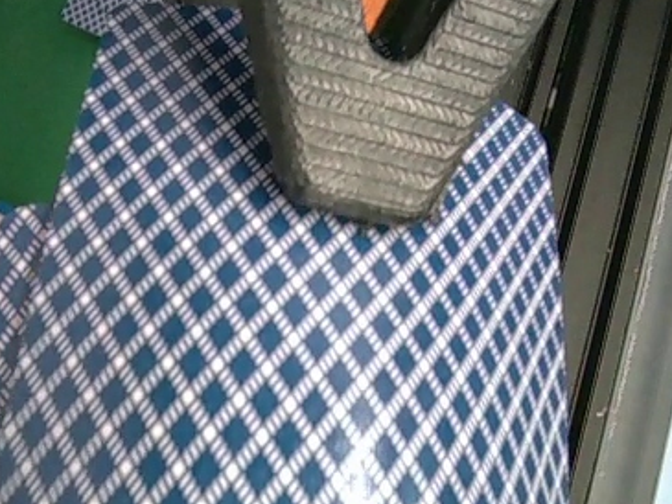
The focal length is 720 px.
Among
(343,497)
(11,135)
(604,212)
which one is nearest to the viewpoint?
(343,497)

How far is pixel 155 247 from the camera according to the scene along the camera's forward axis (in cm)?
6.6

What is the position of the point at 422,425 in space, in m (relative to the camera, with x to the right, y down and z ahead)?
(0.007, 0.015, 0.062)

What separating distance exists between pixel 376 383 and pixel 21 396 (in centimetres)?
3.2

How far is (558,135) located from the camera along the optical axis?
0.391 metres

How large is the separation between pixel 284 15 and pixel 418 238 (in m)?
0.025

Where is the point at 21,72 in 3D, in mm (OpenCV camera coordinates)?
(-156, -88, 358)

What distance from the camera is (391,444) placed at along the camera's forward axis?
5.9 centimetres

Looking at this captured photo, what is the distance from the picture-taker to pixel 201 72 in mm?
78

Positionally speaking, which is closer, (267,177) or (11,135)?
(267,177)

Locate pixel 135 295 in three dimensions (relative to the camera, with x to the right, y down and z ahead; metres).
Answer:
(-0.018, 0.004, 0.064)

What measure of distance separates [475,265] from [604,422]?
303mm

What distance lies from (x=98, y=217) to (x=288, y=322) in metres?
0.022

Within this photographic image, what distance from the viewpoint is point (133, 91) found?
0.076 meters

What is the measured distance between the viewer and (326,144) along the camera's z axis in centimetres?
7.1

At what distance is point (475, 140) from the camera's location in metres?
0.085

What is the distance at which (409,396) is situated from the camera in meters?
0.062

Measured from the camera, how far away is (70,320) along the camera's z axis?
0.064 metres

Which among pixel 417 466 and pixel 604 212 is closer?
pixel 417 466

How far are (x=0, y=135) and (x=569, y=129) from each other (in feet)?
0.948

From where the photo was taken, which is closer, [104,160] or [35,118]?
[104,160]

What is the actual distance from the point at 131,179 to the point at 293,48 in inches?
0.79

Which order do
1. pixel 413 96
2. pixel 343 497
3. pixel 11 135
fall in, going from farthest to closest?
pixel 11 135
pixel 413 96
pixel 343 497
